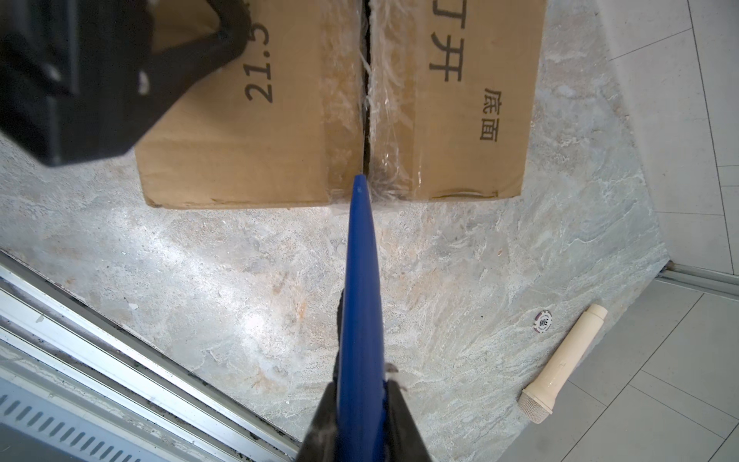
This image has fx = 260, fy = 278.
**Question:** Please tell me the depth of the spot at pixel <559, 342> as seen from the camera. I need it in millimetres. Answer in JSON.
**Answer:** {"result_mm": 498}

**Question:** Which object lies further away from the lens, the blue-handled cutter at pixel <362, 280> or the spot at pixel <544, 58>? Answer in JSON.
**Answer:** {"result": "spot at pixel <544, 58>"}

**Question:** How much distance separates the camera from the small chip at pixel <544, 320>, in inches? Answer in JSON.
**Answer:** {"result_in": 18.6}

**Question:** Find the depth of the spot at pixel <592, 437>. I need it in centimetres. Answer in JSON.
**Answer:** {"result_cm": 49.8}

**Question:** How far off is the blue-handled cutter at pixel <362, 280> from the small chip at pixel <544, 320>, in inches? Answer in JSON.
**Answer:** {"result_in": 20.7}

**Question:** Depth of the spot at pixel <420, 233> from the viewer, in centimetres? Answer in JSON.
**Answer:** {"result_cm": 36.3}

